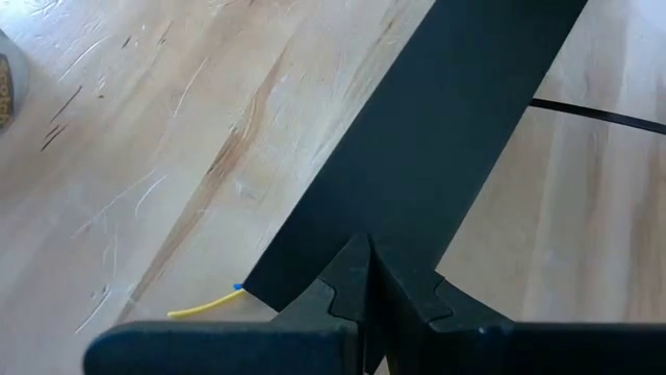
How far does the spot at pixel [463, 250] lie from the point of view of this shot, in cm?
Around 18.3 cm.

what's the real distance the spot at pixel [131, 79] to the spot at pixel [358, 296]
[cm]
Around 17.6 cm.

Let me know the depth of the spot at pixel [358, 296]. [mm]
Around 66 mm.

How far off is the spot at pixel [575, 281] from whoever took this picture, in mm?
Around 191 mm.

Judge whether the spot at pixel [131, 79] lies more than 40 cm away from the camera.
No.

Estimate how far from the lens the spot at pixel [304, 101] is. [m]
Around 0.191 m.

